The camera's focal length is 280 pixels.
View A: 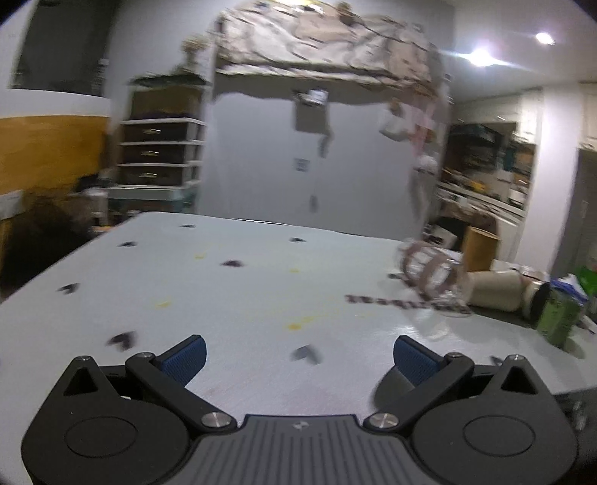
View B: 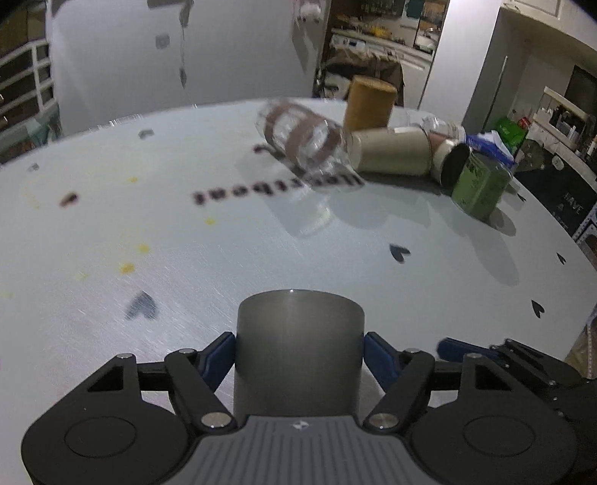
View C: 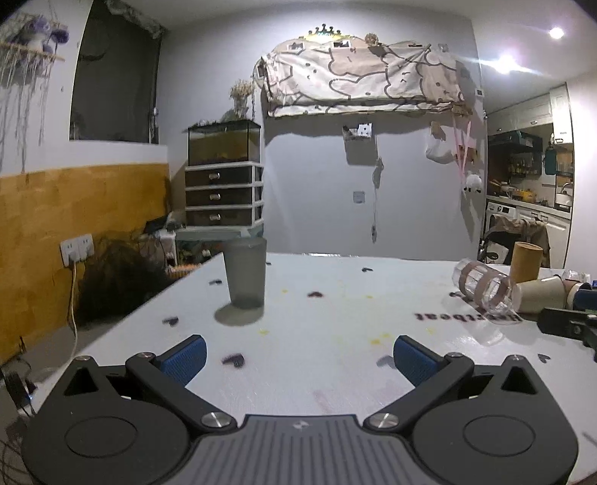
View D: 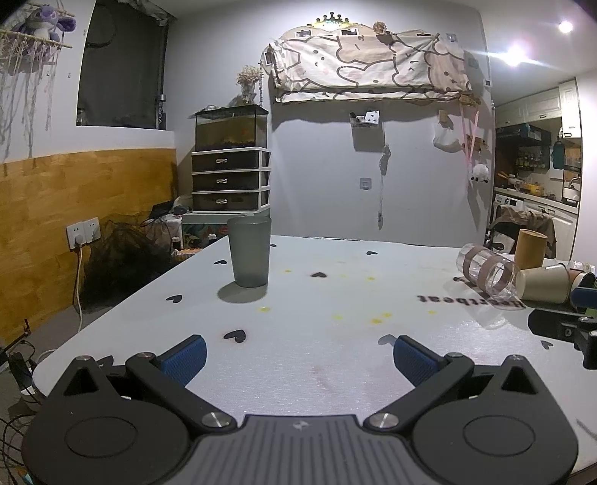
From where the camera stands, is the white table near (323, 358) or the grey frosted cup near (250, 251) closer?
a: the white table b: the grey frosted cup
a

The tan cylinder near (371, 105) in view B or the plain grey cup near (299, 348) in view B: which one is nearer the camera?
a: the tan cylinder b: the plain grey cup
b

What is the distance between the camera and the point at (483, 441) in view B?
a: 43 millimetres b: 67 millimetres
a

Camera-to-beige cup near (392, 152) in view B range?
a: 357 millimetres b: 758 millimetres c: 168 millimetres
a

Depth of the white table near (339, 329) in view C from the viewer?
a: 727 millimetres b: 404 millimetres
b

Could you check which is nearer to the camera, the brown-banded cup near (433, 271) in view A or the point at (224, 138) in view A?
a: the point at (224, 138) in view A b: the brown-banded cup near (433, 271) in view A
b

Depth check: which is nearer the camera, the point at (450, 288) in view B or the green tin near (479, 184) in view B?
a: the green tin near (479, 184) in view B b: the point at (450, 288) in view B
b

